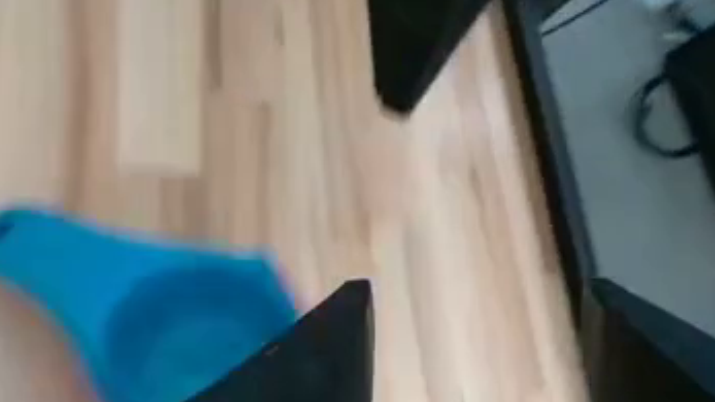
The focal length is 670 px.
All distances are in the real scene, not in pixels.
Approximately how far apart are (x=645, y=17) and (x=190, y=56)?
2.63 m

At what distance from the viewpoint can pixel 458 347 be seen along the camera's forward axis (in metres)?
0.39

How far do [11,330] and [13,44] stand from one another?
0.13m

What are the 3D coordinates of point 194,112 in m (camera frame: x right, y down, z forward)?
(-0.083, -0.046, 0.356)

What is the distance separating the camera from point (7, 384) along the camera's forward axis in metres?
0.27

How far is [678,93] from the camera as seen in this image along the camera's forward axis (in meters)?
2.27

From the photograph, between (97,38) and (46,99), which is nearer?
(46,99)

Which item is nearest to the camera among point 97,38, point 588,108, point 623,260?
point 97,38

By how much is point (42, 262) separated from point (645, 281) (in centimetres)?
195.7

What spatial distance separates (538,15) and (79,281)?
1.399 feet

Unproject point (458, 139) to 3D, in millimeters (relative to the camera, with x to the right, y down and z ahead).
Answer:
(70, -43, 458)

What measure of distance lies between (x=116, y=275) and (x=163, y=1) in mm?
188

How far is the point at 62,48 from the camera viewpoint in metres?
0.33

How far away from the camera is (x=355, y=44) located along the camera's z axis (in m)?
0.44

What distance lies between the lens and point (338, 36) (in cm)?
43.2

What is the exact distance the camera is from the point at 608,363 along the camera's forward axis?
0.298 feet

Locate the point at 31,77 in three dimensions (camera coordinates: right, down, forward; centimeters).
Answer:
(-14.7, -5.6, 31.8)

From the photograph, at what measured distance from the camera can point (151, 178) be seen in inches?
13.00

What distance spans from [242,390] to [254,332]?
0.20m

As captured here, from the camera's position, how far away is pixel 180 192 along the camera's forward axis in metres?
0.34

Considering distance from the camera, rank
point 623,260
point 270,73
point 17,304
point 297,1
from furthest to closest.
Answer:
point 623,260 → point 297,1 → point 270,73 → point 17,304

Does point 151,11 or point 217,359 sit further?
point 151,11

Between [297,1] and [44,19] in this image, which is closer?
[44,19]
